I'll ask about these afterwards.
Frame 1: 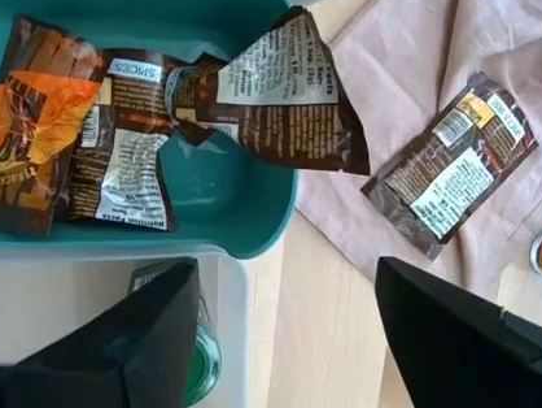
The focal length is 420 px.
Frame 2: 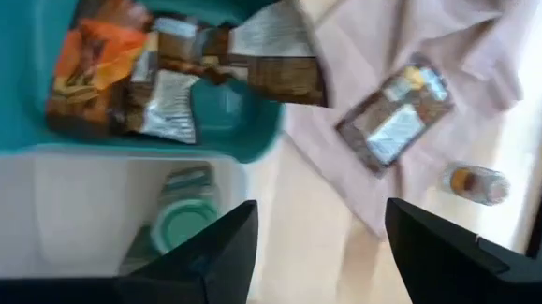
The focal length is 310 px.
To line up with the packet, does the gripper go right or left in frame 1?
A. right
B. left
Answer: A
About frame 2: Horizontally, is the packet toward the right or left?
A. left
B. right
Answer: B
